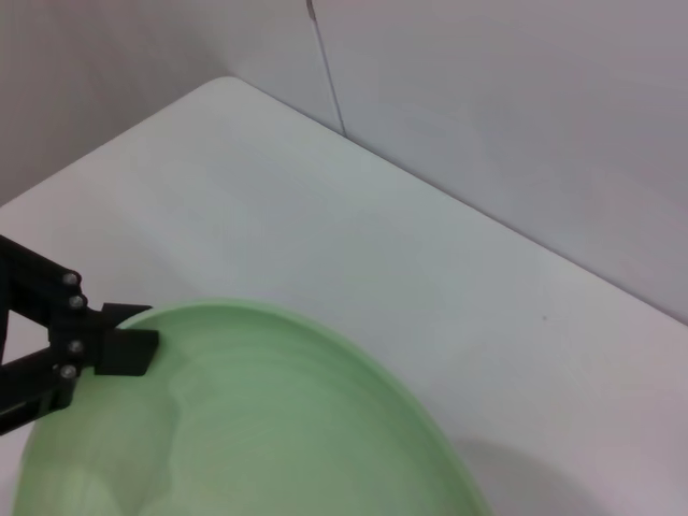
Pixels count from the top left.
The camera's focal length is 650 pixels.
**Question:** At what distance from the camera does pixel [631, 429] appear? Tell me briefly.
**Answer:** 37.0 centimetres from the camera.

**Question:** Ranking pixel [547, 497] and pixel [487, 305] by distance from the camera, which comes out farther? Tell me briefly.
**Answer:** Looks like pixel [487, 305].

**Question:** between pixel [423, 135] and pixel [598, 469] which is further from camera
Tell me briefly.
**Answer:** It would be pixel [423, 135].

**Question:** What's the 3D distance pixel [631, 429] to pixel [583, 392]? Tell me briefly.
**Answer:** Close to 3.3 centimetres.

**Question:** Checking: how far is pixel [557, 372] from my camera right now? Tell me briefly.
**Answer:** That's 40.2 centimetres.

